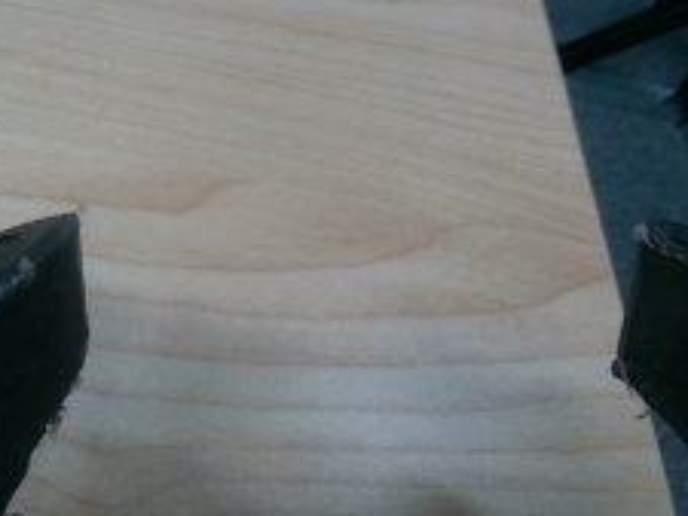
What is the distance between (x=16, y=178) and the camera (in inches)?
5.37

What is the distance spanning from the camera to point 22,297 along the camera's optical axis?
0.07m

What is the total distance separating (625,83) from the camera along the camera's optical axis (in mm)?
1447

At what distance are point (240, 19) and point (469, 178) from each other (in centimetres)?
8.0

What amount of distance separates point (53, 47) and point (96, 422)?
10.3 centimetres

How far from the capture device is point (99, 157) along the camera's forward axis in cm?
14.5

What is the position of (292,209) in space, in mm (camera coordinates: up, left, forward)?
(11, 12, 150)

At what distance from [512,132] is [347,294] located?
0.08 m

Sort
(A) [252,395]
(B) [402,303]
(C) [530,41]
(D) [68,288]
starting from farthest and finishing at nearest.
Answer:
1. (C) [530,41]
2. (B) [402,303]
3. (A) [252,395]
4. (D) [68,288]

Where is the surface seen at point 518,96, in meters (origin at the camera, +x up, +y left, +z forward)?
(0.047, -0.050, 0.196)

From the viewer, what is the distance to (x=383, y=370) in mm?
131

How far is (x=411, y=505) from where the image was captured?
11.7 centimetres

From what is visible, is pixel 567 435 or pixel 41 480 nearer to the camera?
pixel 41 480

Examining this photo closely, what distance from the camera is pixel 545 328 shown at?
147 mm

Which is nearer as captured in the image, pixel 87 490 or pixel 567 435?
pixel 87 490

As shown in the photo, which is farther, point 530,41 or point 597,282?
point 530,41

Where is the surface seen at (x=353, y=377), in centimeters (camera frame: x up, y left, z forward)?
(-2.3, -0.1, 12.9)

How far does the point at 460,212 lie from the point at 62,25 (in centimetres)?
11.5

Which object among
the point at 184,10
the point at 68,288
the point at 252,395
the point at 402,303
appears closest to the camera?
the point at 68,288

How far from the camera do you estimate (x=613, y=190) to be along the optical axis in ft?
4.05

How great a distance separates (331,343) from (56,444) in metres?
0.05

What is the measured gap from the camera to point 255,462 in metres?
0.12
